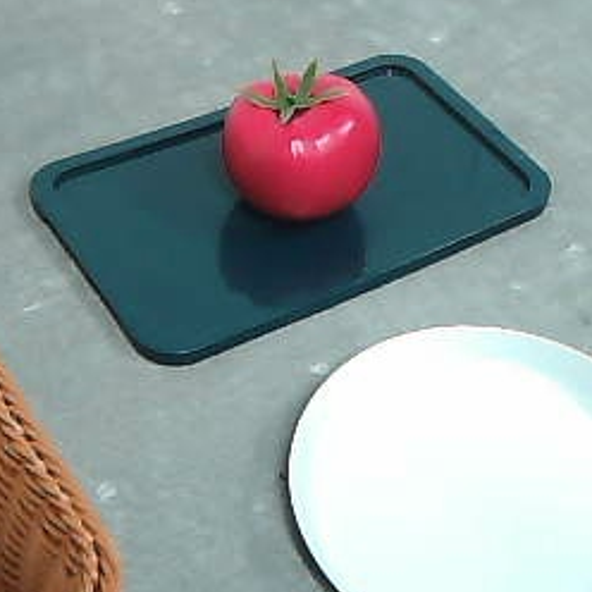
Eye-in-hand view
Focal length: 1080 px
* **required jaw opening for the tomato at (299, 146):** 81mm
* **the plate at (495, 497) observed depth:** 493mm
